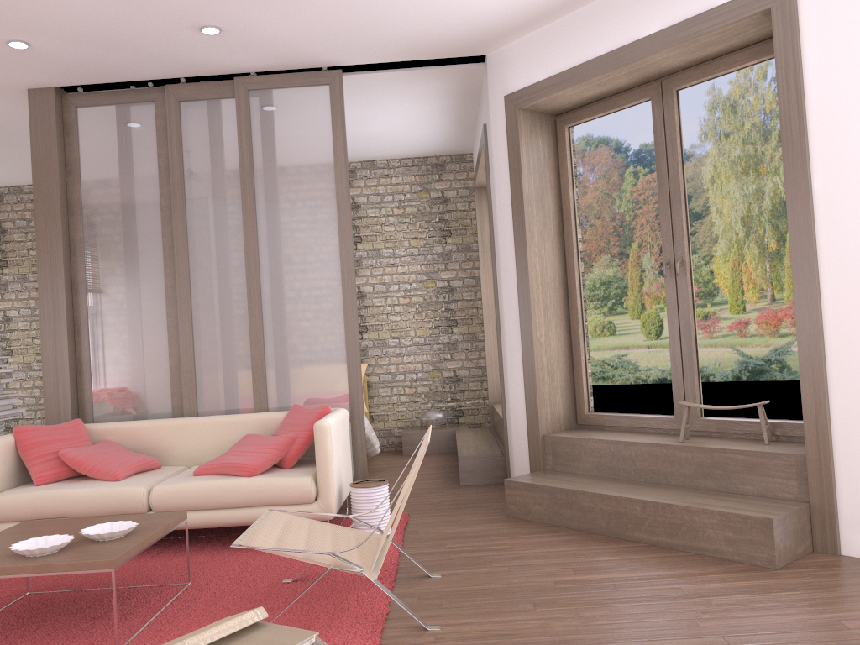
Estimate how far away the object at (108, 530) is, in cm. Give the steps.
Edge pixels: (79, 532), (138, 523)
Actual span ≈ 26.8 cm
Span in the image = √((138 - 79)² + (532 - 523)²) = 60 px
Focal length ≈ 740 px
Depth = focal length × actual span / span in the image = 740 × 26.8 / 60 = 330.5 cm
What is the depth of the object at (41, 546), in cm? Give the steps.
Edge pixels: (9, 548), (73, 537)
Actual span ≈ 27.8 cm
Span in the image = √((73 - 9)² + (548 - 537)²) = 65 px
Depth = focal length × actual span / span in the image = 740 × 27.8 / 65 = 316.5 cm
